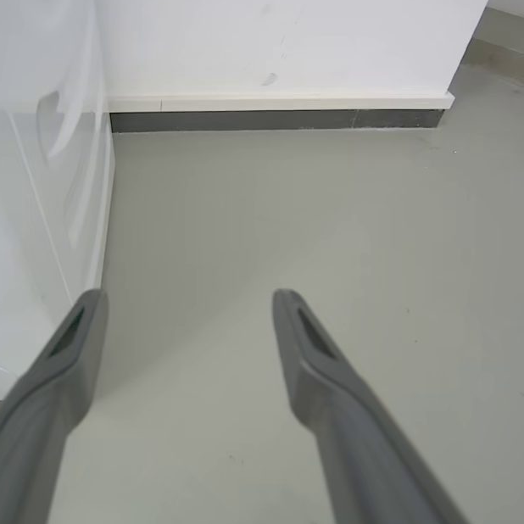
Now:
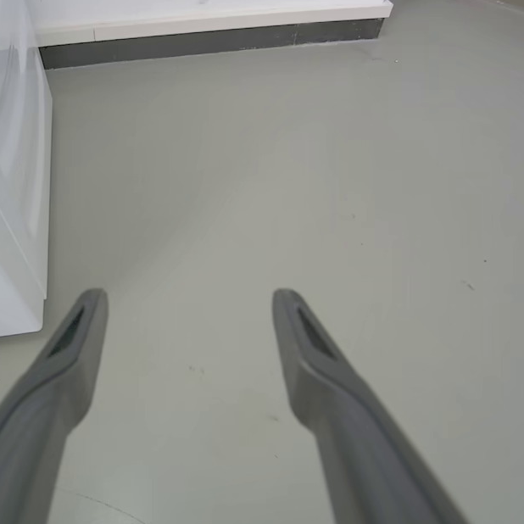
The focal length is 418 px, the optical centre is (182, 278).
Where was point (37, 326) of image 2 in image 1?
hidden
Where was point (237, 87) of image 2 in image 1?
[295, 165]
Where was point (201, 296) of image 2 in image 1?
[246, 377]
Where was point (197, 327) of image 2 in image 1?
[240, 411]
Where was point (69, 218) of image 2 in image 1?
[121, 281]
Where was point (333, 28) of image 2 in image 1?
[393, 115]
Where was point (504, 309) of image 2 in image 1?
out of view
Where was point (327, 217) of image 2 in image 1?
[381, 307]
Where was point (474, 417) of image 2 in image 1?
out of view
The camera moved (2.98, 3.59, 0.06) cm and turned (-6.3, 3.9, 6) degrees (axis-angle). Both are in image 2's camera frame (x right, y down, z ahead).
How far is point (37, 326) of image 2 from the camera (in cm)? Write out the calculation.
Match in image 1: hidden, so can't triangulate
Depth by eye ≈ 46.8 cm
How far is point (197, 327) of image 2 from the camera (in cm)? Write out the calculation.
Match in image 1: (240, 411)
Lens distortion: small
With the camera's turn undone = (240, 411) rotated by (6.3, -3.9, -6) degrees = (221, 356)
Shift in y = 356 - 327 = 29 px
Pixels from centre = 356 - 278 = 78 px
Depth = (focal length × move down - pixels from centre × move ahead) / shift = (418 × 3.59 - 78 × 0.06) / 29 = (1500.62 - 4.68) / 29 = 1495.94 / 29 = 51.6 cm
